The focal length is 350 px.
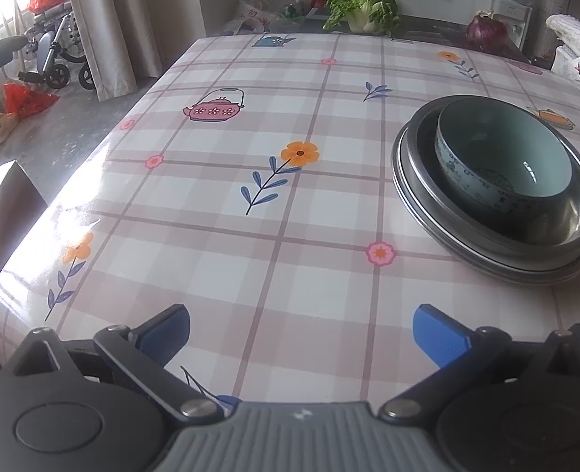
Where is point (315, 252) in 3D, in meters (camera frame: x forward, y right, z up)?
(0.252, 0.018, -0.012)

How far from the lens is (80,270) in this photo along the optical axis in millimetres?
251

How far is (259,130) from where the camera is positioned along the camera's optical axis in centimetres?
34.9

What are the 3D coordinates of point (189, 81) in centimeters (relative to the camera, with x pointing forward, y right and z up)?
(44.3, -14.5, 21.8)

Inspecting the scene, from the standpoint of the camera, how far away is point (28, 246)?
0.890 ft

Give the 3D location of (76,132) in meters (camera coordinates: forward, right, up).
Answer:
(1.288, -0.961, 0.455)

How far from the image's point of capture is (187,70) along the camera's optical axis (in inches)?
18.52

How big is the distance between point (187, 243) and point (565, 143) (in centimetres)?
33.7

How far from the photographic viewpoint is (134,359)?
78 mm

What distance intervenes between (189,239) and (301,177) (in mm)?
110

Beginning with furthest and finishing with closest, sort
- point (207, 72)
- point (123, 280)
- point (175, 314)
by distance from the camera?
point (207, 72) > point (123, 280) > point (175, 314)

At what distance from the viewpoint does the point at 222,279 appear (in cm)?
24.3

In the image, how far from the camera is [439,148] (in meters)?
0.219

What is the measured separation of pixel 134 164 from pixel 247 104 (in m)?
0.149

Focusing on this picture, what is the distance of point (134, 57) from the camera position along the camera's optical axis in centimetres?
138.4

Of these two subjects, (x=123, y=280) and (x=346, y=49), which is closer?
(x=123, y=280)

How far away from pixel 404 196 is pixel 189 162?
0.208m

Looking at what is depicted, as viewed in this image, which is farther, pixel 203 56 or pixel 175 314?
pixel 203 56

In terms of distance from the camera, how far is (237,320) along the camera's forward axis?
223mm

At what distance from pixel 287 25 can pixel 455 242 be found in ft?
5.742

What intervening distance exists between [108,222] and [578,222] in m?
0.393

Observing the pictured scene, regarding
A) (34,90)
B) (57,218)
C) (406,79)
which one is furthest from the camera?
(34,90)

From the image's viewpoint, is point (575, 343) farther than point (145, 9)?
No
